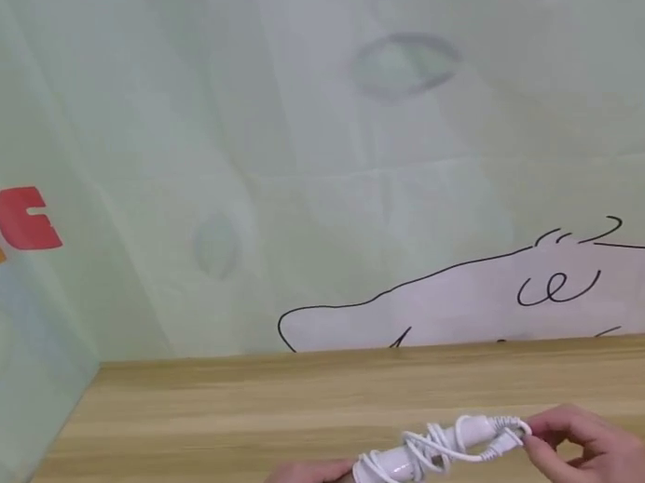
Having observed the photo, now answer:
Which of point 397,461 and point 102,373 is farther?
point 102,373

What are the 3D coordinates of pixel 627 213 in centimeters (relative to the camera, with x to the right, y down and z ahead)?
(37.7, -3.7, 58.5)

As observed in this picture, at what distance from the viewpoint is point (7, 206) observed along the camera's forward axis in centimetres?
56.8

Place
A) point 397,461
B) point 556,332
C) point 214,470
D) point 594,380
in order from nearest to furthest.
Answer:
point 397,461 → point 214,470 → point 594,380 → point 556,332

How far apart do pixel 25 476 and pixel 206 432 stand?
0.740 feet

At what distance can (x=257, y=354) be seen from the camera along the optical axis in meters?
0.723

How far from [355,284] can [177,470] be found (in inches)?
13.78

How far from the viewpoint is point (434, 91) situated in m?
0.517

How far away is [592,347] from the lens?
671 millimetres

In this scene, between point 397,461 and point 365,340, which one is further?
point 365,340

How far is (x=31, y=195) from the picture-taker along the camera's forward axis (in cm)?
57.4

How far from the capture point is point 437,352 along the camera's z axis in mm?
705

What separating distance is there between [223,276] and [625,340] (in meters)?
0.600

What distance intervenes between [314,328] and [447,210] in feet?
0.917

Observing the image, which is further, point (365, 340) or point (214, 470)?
point (365, 340)

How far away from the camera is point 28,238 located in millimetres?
588

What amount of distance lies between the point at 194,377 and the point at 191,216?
28.6 cm

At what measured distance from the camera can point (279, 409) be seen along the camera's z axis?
0.609 meters

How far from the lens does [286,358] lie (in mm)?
715

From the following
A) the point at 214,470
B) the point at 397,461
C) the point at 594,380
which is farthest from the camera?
the point at 594,380

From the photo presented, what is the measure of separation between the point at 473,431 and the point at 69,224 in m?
0.556

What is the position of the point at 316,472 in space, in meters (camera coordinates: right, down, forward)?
(-0.005, 0.228, 0.387)

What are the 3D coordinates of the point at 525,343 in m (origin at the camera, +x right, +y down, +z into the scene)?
(0.314, 0.177, 0.704)
